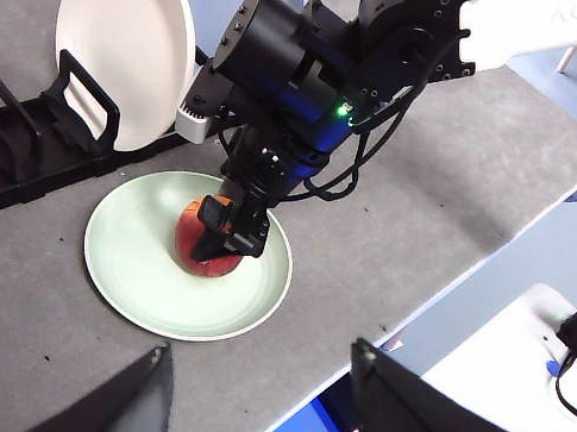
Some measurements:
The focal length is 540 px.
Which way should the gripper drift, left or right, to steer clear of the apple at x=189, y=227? Right.
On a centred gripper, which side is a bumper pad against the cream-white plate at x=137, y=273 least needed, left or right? Right.
